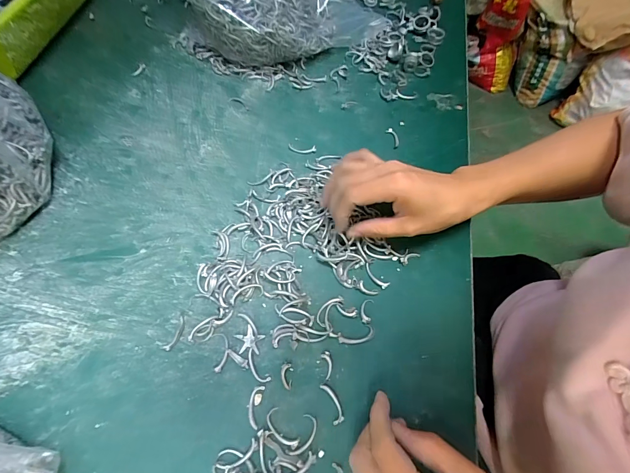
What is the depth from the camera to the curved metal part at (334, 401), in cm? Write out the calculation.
Opposite edges: (325, 383), (340, 423)
Physical span across the line of sight ≈ 3.3 cm
Span in pixels = √((340 − 325)² + (423 − 383)²) = 43 px
Focal length ≈ 330 px
Depth = focal length × physical span ÷ span in pixels = 330 × 3.3 ÷ 43 = 25.3 cm
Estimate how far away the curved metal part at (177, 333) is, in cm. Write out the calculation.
Opposite edges: (185, 316), (165, 350)
Physical span across the line of sight ≈ 3.4 cm
Span in pixels = √((185 − 165)² + (350 − 316)²) = 39 px
Depth = focal length × physical span ÷ span in pixels = 330 × 3.4 ÷ 39 = 28.8 cm
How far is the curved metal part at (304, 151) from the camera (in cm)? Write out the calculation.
Opposite edges: (288, 148), (316, 150)
Physical span across the line of sight ≈ 3.2 cm
Span in pixels = √((316 − 288)² + (150 − 148)²) = 28 px
Depth = focal length × physical span ÷ span in pixels = 330 × 3.2 ÷ 28 = 37.7 cm
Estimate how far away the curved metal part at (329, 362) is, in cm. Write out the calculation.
Opposite edges: (323, 351), (329, 379)
Physical span across the line of sight ≈ 2.3 cm
Span in pixels = √((329 − 323)² + (379 − 351)²) = 29 px
Depth = focal length × physical span ÷ span in pixels = 330 × 2.3 ÷ 29 = 26.2 cm
